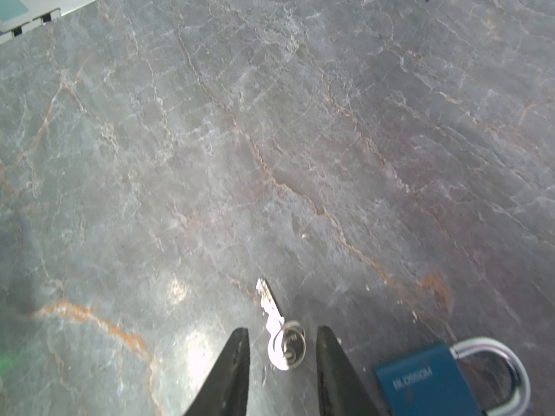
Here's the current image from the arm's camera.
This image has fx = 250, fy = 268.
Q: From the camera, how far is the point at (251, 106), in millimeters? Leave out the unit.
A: 172
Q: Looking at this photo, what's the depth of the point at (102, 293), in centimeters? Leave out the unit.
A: 14.9
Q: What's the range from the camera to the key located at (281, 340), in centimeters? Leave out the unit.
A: 13.1
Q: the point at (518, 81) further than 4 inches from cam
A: yep
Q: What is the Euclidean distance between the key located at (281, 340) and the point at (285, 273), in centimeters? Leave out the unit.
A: 3.2
